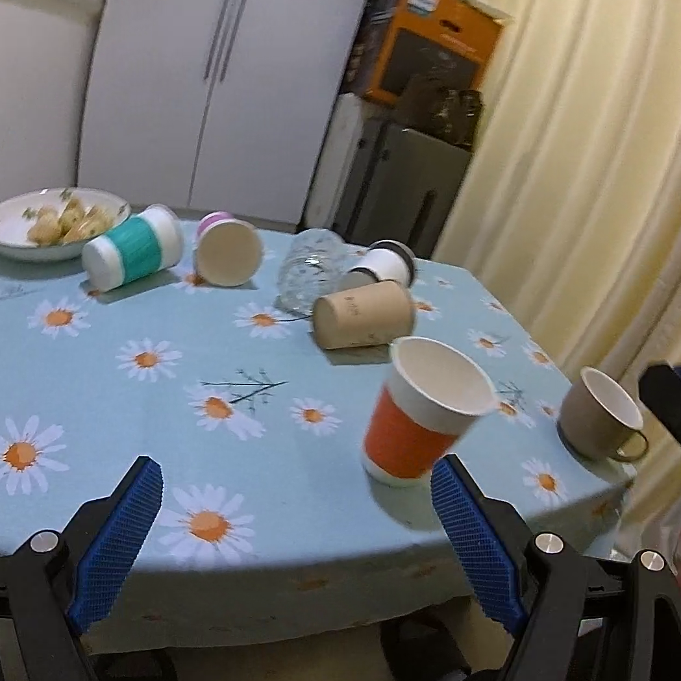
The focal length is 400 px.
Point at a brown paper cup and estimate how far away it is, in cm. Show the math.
Position in the image: (378, 313)
Edges: (313, 327), (414, 306)
Apparent size = √((414 - 313)² + (327 - 306)²) = 103 px
True size ≈ 10.4 cm
Distance from the camera = focal length × true size / apparent size = 400 × 10.4 / 103 = 40.4 cm
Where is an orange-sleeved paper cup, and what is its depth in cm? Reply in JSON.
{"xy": [435, 413], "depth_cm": 22.6}
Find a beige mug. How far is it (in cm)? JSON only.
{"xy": [598, 419], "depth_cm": 32.9}
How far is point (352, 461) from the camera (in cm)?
29.2
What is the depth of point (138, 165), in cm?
142.8
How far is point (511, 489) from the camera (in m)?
0.30
